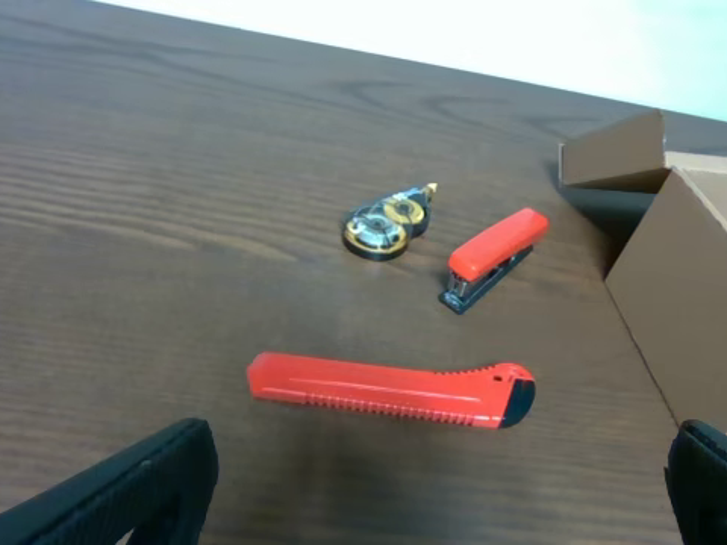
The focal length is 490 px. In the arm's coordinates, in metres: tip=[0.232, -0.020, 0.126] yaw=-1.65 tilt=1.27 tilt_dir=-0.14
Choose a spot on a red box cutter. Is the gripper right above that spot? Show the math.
Red box cutter: at (390, 389)
Where the gripper would land: below the picture
Error right in the picture ≈ 0.002 m
Error up in the picture ≈ 0.091 m
Picture right, in the arm's axes = (cos(yaw), sin(yaw)) = (cos(-1.65), sin(-1.65)) = (-0.079, -0.997)
Picture up, in the arm's axes = (-sin(yaw), cos(yaw)) = (0.997, -0.079)
Move = error right × picture right + error up × picture up = 0.002 × (-0.079, -0.997) + 0.091 × (0.997, -0.079) = (0.091, -0.009) m
Goal = tip + move = (0.232, -0.020) + (0.091, -0.009) = (0.323, -0.029) m
Distance to move = √(0.091² + (-0.009)²) = 0.091 m
Lined up (within 0.02 m)? 0.091 ≥ 0.02, so no
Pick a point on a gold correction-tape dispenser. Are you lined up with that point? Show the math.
Gold correction-tape dispenser: at (388, 226)
Where the gripper would land: below the picture
Error right in the picture ≈ -0.009 m
Error up in the picture ≈ 0.218 m
Picture right, in the arm's axes = (cos(yaw), sin(yaw)) = (cos(-1.65), sin(-1.65)) = (-0.079, -0.997)
Picture up, in the arm's axes = (-sin(yaw), cos(yaw)) = (0.997, -0.079)
Move = error right × picture right + error up × picture up = -0.009 × (-0.079, -0.997) + 0.218 × (0.997, -0.079) = (0.218, -0.008) m
Goal = tip + move = (0.232, -0.020) + (0.218, -0.008) = (0.450, -0.028) m
Distance to move = √(0.218² + (-0.008)²) = 0.218 m
Lined up (within 0.02 m)? 0.218 ≥ 0.02, so no
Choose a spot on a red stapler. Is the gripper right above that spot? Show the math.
Red stapler: at (491, 258)
Where the gripper would land: below the picture
Error right in the picture ≈ 0.052 m
Error up in the picture ≈ 0.174 m
Picture right, in the arm's axes = (cos(yaw), sin(yaw)) = (cos(-1.65), sin(-1.65)) = (-0.079, -0.997)
Picture up, in the arm's axes = (-sin(yaw), cos(yaw)) = (0.997, -0.079)
Move = error right × picture right + error up × picture up = 0.052 × (-0.079, -0.997) + 0.174 × (0.997, -0.079) = (0.169, -0.066) m
Goal = tip + move = (0.232, -0.020) + (0.169, -0.066) = (0.401, -0.086) m
Distance to move = √(0.169² + (-0.066)²) = 0.181 m
Lined up (within 0.02 m)? 0.181 ≥ 0.02, so no
